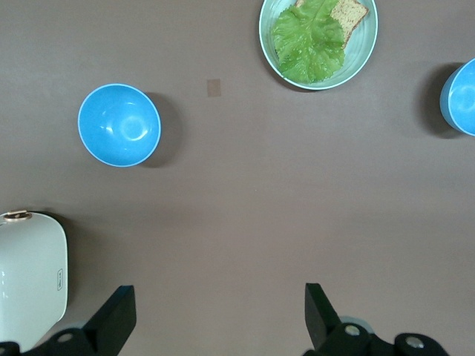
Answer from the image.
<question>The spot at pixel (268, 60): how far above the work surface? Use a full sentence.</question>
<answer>Measured up from the work surface, the spot at pixel (268, 60) is at 2.7 cm.</answer>
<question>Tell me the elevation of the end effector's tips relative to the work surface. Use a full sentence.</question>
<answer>The tool tip's height over the work surface is 38.3 cm.</answer>
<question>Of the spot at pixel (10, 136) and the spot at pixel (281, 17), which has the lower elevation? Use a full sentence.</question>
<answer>The one that's lower is the spot at pixel (10, 136).</answer>
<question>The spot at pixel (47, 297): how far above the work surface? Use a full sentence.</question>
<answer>Measured up from the work surface, the spot at pixel (47, 297) is at 9.0 cm.</answer>
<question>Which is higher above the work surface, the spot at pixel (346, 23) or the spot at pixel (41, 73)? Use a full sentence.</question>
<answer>The one that's higher is the spot at pixel (346, 23).</answer>
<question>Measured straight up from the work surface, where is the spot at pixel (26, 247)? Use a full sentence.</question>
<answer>The spot at pixel (26, 247) is 10.9 cm above the work surface.</answer>
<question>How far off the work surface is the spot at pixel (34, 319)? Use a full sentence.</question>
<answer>Measured up from the work surface, the spot at pixel (34, 319) is at 12.4 cm.</answer>
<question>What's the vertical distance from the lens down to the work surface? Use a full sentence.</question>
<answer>The lens's height over the work surface is 53.2 cm.</answer>
